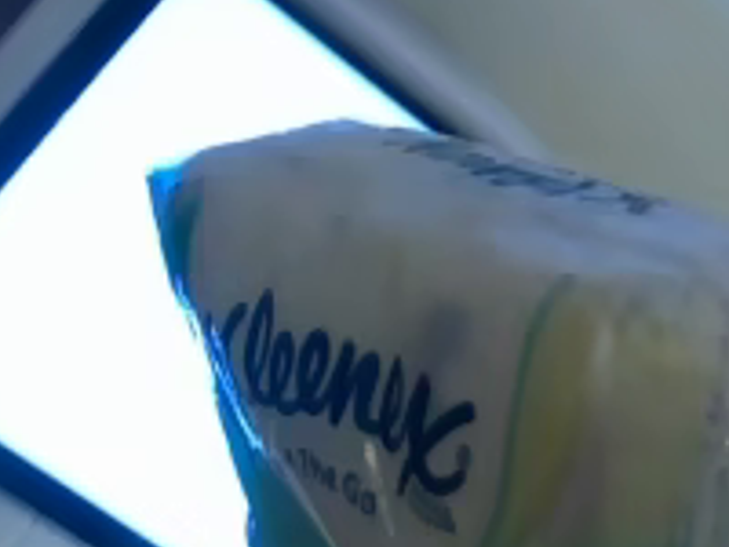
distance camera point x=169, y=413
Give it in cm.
Looks like 18 cm.
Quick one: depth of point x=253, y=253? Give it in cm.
Roughly 10 cm from the viewpoint.
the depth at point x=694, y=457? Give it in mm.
That's 69 mm.
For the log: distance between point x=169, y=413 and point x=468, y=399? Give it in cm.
I get 11 cm.
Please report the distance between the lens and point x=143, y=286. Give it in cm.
Estimated at 19 cm.
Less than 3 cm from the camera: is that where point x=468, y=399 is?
no
